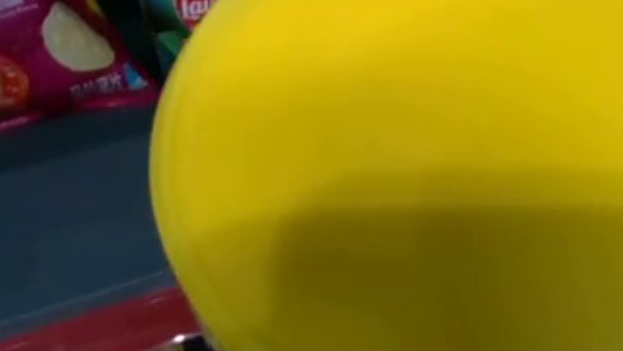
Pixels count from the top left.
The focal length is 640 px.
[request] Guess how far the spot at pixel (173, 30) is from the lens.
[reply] I'd say 13.7 in.
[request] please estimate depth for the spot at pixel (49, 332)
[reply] Approximately 15.3 in.
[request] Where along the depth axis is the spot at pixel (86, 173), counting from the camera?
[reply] Depth: 18.8 in.
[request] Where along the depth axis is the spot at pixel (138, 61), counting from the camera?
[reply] Maybe 20.7 in.
